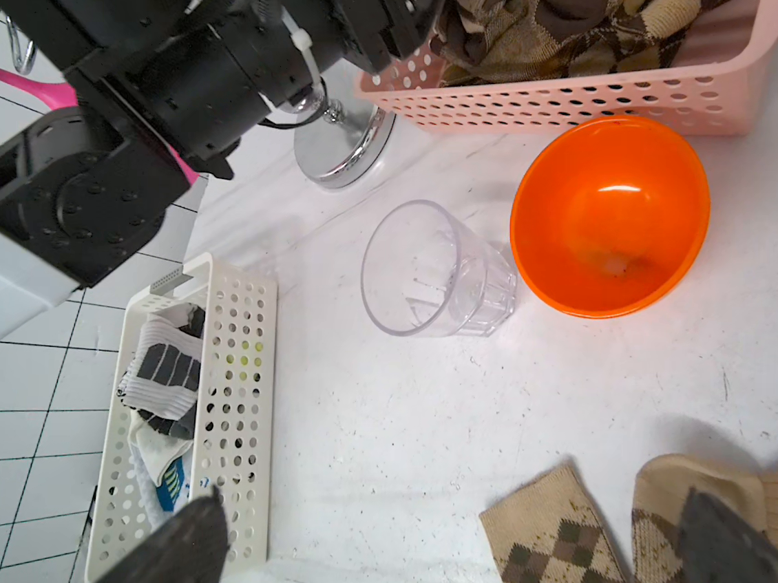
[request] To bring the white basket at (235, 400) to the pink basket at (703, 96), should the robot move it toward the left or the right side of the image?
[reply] right
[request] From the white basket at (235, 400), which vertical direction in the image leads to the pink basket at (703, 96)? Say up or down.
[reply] up
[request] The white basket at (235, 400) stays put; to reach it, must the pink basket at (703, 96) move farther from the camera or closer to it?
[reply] farther
